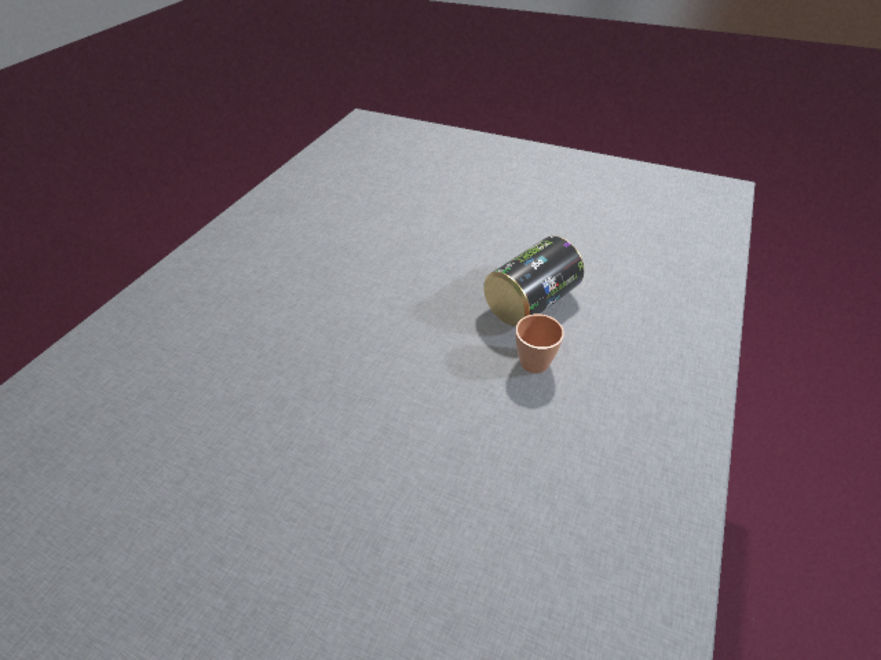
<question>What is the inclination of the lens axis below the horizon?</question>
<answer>46°</answer>
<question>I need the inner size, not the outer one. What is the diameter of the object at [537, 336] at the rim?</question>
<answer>4.8 centimetres</answer>
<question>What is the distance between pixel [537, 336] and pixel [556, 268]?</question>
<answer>8.5 centimetres</answer>
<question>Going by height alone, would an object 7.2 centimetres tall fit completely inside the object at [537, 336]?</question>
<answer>no</answer>
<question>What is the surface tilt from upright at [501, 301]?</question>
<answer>0°</answer>
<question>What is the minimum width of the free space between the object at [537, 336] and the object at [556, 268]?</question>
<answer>1.5 centimetres</answer>
